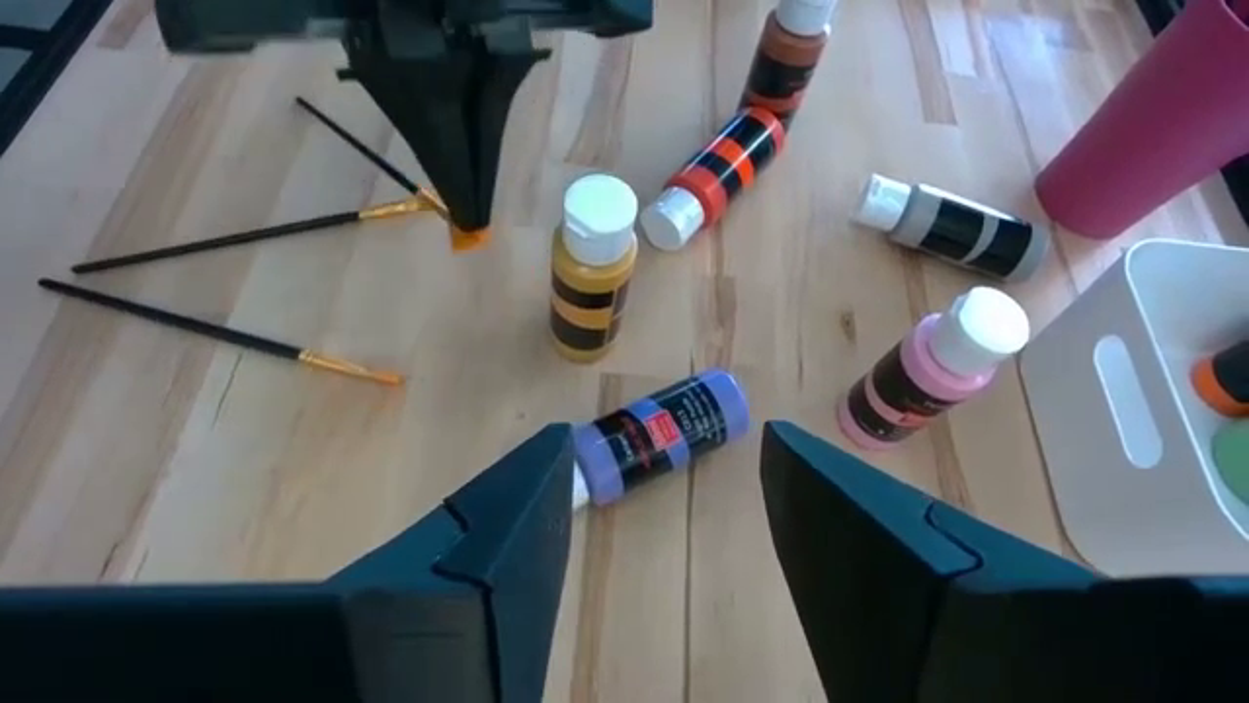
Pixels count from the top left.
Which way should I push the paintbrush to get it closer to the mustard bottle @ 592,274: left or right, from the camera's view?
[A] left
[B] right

[B]

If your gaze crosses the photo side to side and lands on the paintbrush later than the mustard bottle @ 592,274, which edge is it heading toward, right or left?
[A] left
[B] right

[A]

